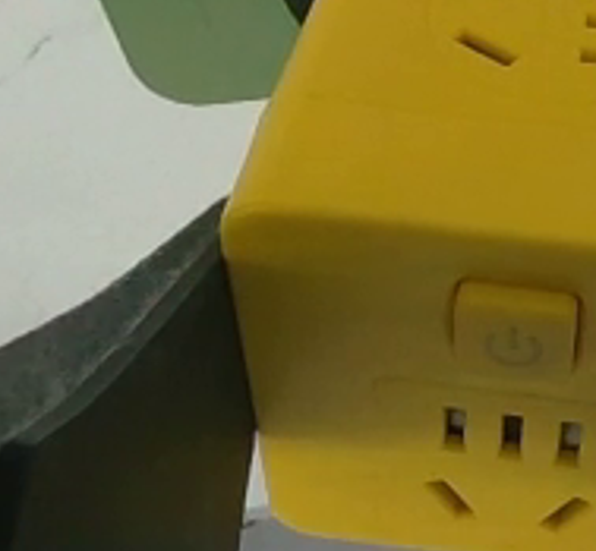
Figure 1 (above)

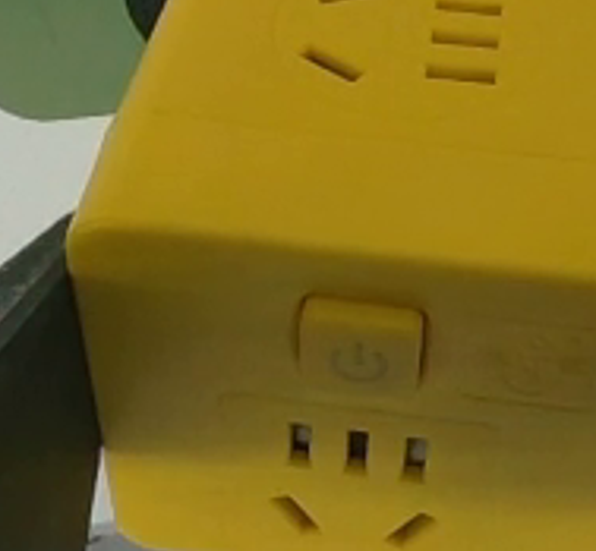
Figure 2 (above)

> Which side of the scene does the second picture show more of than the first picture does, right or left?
right
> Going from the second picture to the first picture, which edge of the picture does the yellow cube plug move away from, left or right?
left
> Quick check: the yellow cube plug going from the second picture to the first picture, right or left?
right
